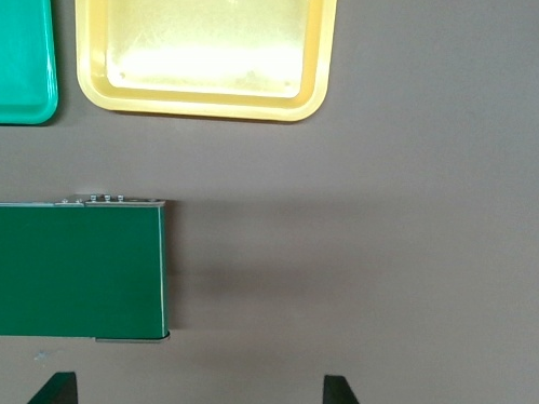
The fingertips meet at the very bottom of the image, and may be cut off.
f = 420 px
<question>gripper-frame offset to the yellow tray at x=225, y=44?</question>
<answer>Right: 0.007 m, up: 0.230 m, forward: 0.321 m</answer>
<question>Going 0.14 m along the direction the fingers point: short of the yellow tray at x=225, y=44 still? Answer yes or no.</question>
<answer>Yes</answer>
